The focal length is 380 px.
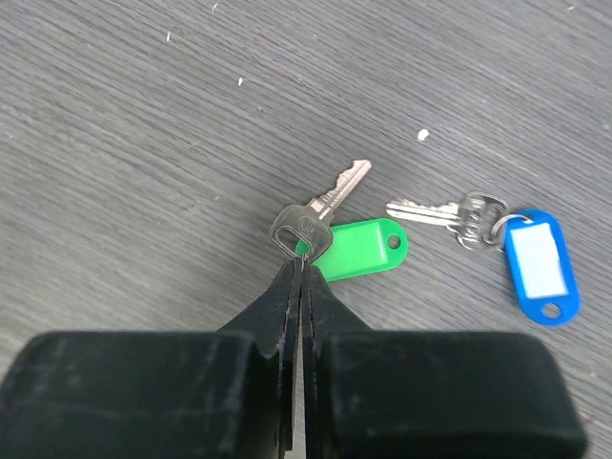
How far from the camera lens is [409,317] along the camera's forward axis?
163mm

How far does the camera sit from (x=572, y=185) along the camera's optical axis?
0.533 feet

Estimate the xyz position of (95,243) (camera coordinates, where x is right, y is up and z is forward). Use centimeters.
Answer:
(-8.9, -0.6, 15.6)

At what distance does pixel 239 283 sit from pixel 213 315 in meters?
0.018

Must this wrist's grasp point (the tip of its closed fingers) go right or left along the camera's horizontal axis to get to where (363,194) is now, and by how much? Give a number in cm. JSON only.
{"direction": "right", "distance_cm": 2.7}

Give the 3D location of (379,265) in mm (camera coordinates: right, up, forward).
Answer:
(30, -15, 156)

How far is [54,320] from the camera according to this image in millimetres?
158

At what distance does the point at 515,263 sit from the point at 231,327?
130 millimetres

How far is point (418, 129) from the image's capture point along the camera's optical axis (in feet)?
0.520

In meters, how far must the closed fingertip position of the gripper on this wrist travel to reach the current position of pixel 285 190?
0.036

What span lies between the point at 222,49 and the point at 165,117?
1.44 inches

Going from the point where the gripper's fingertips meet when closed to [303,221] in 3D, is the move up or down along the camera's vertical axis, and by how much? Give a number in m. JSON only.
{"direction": "up", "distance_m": 0.021}

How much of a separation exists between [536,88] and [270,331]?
156 millimetres

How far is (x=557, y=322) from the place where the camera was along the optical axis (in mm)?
156

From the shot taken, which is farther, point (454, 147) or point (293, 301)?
point (454, 147)

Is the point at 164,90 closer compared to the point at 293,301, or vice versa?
the point at 293,301

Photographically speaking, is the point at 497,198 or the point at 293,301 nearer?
the point at 293,301

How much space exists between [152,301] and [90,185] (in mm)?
55

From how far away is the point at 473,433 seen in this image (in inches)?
1.16

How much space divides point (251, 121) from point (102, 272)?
0.089 metres

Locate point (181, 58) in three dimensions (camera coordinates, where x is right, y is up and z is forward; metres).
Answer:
(-0.052, 0.070, 0.153)

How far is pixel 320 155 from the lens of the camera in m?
0.157

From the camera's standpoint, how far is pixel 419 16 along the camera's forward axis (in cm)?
15.6

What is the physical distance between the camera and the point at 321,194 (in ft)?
0.520

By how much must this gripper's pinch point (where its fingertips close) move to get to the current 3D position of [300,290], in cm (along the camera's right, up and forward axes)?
(0.1, -0.1, -3.5)
